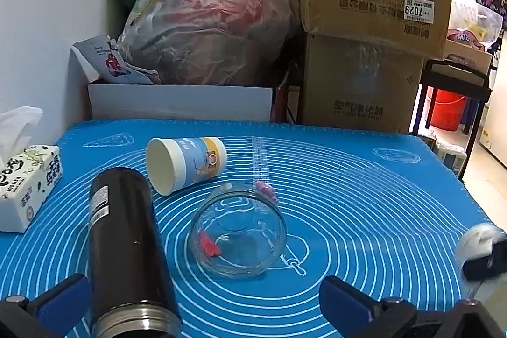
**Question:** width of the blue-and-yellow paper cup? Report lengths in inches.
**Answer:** 2.3 in.

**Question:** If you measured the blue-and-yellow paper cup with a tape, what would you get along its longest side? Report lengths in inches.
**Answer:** 3.9 in.

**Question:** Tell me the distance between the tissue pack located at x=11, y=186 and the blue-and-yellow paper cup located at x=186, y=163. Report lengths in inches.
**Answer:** 7.9 in.

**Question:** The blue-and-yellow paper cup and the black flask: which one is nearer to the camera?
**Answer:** The black flask.

